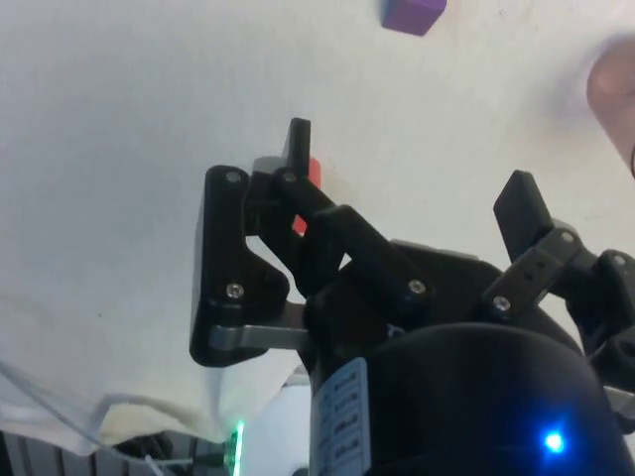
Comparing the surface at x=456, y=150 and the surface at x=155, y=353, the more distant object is the surface at x=155, y=353.
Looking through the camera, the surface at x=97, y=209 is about 19.5 in away.
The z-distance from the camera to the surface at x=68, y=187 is 18.9 in.
